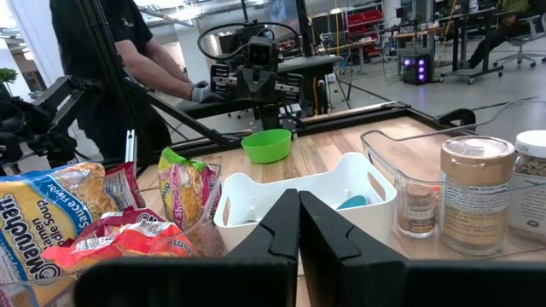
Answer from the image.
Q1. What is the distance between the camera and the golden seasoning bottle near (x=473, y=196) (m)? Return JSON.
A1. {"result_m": 0.263}

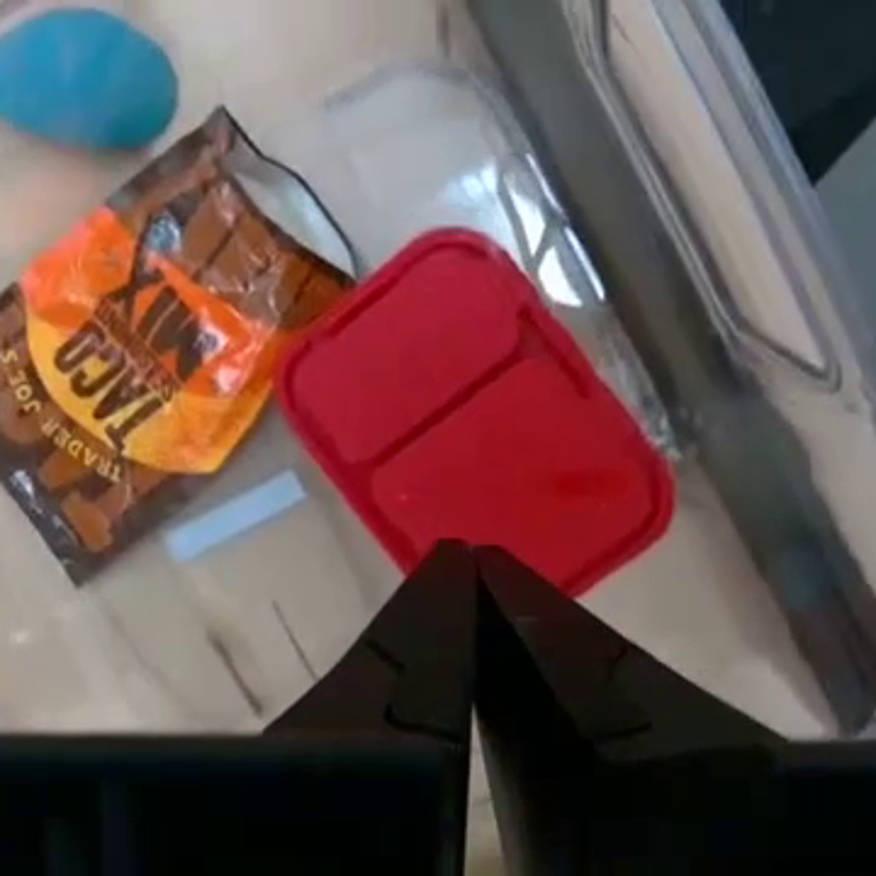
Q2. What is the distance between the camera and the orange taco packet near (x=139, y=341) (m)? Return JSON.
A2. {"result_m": 0.213}

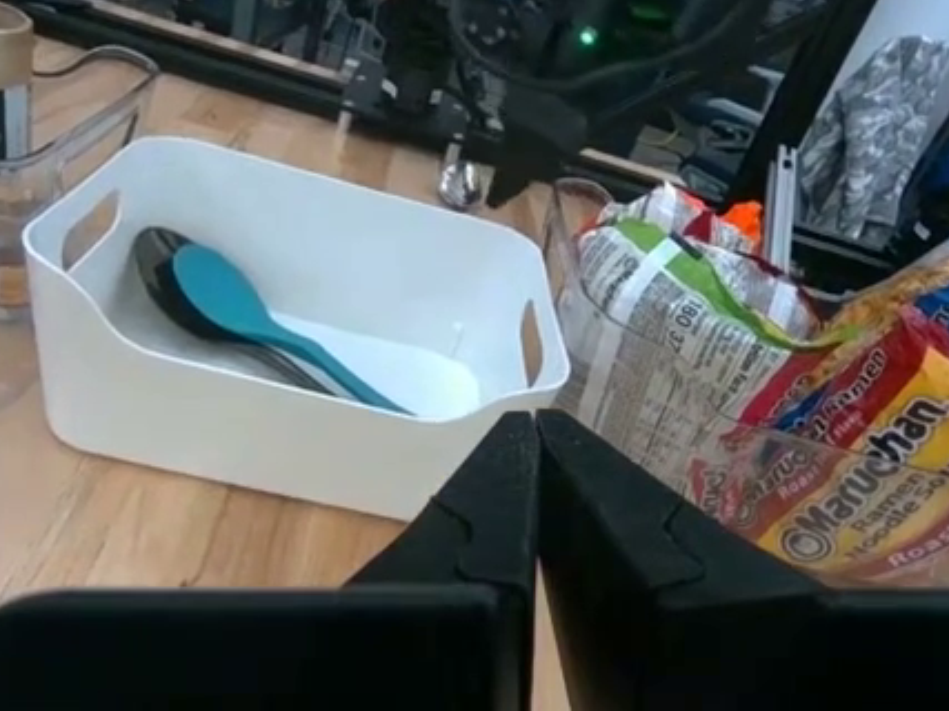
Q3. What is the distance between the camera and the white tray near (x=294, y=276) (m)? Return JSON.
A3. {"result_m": 0.386}

